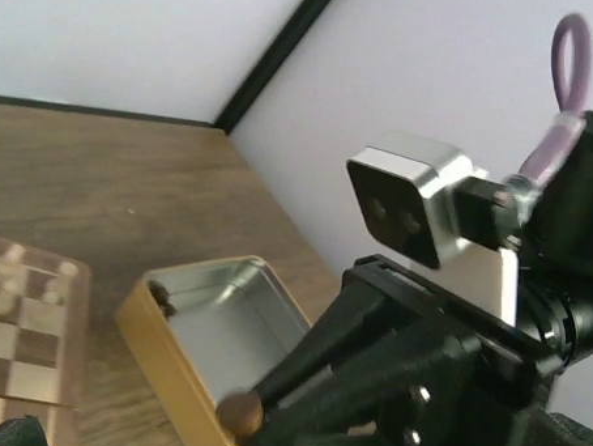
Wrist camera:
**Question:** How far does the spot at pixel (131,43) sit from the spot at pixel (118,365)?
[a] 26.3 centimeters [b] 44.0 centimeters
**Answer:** b

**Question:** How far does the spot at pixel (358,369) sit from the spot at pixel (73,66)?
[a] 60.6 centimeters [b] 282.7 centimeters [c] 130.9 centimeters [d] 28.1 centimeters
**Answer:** a

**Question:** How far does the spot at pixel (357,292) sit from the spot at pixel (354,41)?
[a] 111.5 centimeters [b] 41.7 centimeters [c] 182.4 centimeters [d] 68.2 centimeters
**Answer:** d

